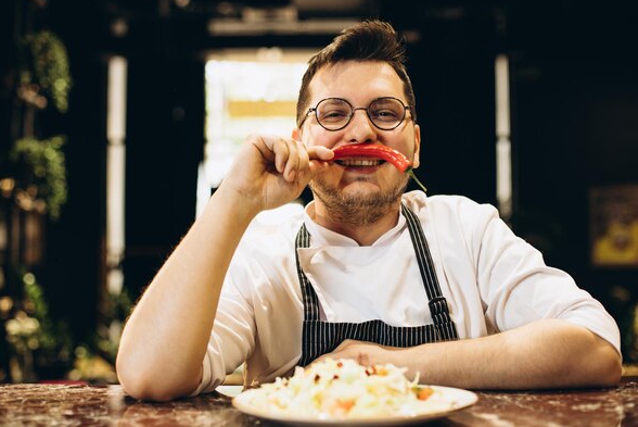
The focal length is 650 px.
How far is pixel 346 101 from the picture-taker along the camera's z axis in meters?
1.66

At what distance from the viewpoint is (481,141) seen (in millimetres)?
6708

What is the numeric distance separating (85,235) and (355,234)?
5.51m

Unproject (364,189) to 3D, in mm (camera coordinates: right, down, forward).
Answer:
(113, -60, 1634)

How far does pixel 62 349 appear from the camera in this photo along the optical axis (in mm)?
4639

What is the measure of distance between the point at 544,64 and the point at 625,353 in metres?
3.59

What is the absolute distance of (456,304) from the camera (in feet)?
5.34

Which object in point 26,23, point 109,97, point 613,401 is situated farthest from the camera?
point 109,97

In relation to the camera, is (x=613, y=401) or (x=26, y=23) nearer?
(x=613, y=401)

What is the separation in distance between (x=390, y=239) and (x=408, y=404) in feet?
2.57

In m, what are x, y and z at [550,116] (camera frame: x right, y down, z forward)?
(2.36, -0.99, 6.67)

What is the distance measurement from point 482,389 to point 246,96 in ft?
19.1

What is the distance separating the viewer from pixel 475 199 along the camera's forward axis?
653 centimetres

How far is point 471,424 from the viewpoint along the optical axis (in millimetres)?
1006

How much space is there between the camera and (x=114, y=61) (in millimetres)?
7114

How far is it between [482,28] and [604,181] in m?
2.08

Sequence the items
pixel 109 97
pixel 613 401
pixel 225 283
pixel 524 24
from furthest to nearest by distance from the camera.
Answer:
1. pixel 109 97
2. pixel 524 24
3. pixel 225 283
4. pixel 613 401

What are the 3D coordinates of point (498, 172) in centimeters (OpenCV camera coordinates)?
(187, -43, 679)

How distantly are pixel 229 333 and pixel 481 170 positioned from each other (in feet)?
18.1

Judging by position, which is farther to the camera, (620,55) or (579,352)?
(620,55)

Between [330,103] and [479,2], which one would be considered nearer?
[330,103]

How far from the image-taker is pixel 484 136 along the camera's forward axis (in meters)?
6.73

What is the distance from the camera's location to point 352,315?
1614 millimetres
